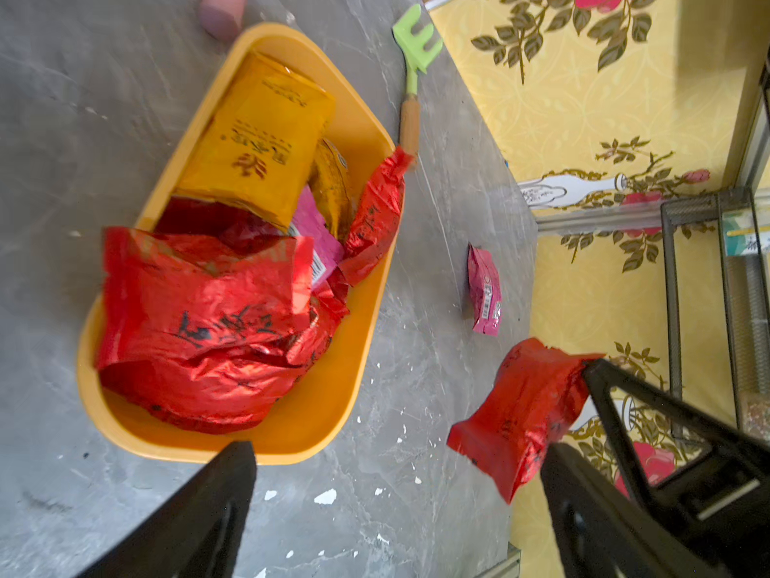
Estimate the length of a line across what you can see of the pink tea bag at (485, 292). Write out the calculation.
True span ≈ 13.4 cm
Edges: (481, 249), (489, 335)
Apparent span = √((489 - 481)² + (335 - 249)²) = 86 px
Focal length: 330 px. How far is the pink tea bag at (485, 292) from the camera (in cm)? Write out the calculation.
Depth = focal length · true span / apparent span = 330 · 13.4 / 86 = 51.4 cm
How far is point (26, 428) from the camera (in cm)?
16.1
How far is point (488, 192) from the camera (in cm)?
62.3
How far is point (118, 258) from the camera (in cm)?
12.9
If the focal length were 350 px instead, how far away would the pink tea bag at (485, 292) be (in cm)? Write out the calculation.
Depth = focal length · true span / apparent span = 350 · 13.4 / 86 = 54.5 cm
